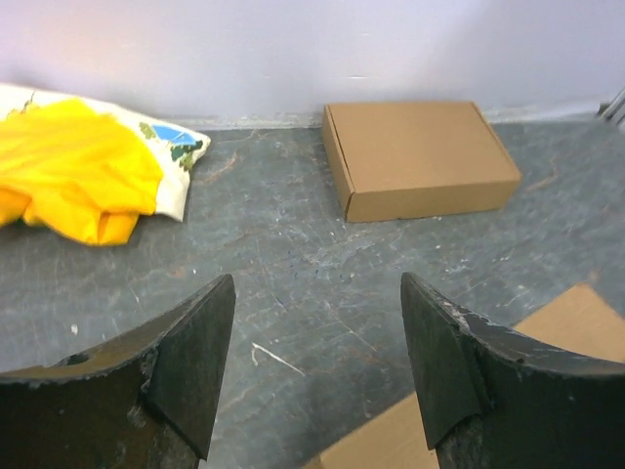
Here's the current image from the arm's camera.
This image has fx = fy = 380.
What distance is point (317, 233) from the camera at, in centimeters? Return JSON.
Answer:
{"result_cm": 53.4}
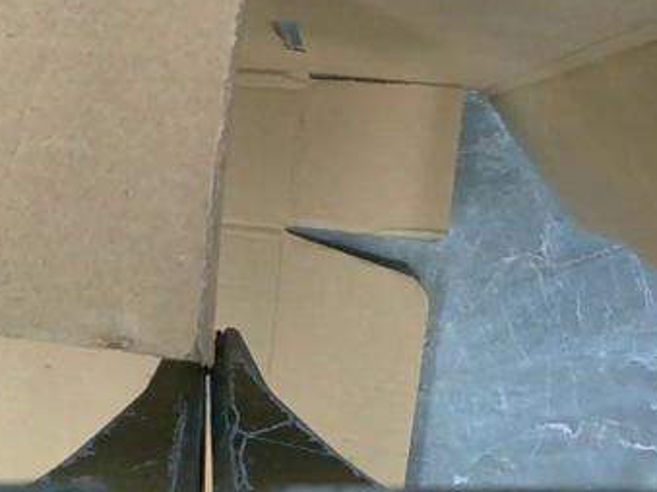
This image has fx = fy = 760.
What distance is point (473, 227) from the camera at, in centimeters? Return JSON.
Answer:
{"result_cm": 29.3}
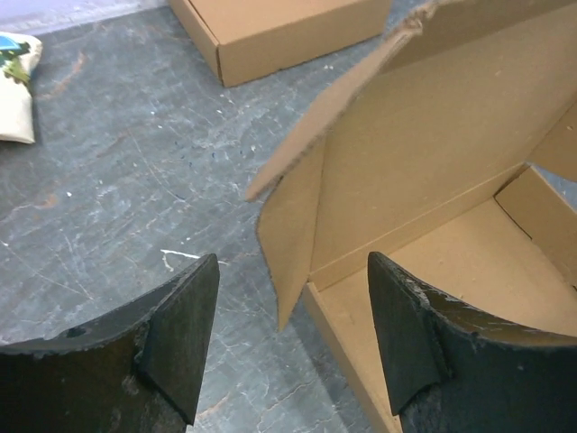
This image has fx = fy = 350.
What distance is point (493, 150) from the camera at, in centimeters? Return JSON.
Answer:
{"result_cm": 27.0}
